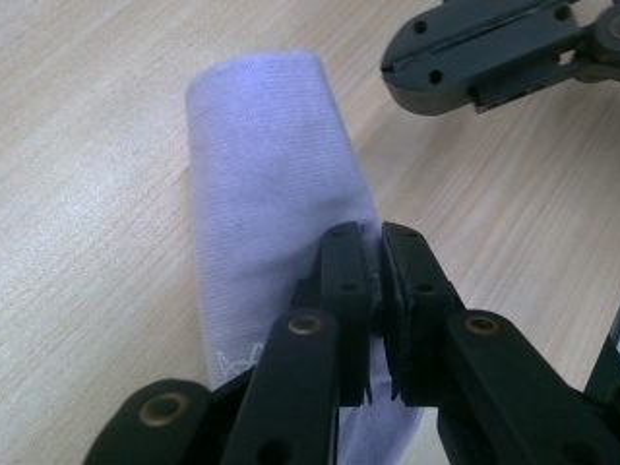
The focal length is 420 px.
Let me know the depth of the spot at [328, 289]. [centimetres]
About 6.7 cm.
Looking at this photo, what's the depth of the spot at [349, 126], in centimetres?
About 13.6 cm.
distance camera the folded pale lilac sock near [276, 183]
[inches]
About 3.0 in.
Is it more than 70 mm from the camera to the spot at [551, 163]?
Yes.
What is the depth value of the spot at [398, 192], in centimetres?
About 13.9 cm.
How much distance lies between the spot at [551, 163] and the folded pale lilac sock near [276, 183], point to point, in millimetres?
About 139 mm.
